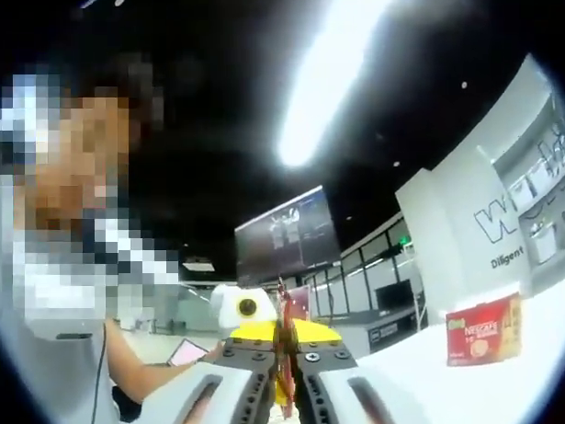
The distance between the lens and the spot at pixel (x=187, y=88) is 1.3 m.
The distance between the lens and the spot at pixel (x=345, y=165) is 2.3 m.
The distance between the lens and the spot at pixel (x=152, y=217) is 2.8 m.
